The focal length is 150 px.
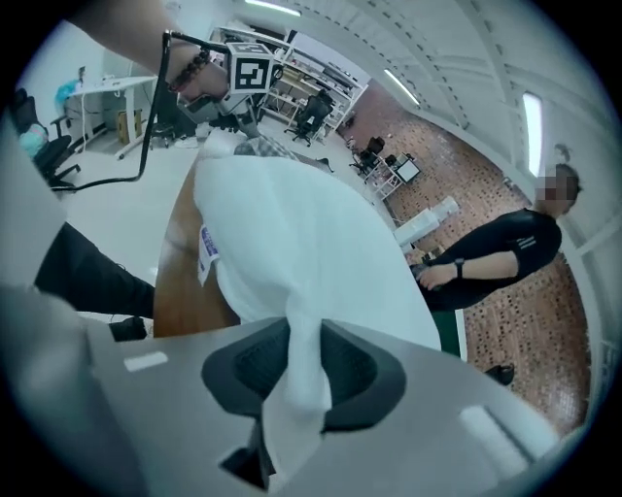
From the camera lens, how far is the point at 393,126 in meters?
3.60

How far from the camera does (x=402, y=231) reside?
2581mm

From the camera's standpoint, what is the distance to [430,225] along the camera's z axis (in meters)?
2.19

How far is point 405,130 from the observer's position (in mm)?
3188

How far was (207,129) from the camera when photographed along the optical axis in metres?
1.62

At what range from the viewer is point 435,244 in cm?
229.7

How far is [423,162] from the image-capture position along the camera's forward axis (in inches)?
107.46

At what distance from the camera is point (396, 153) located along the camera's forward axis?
3.44m
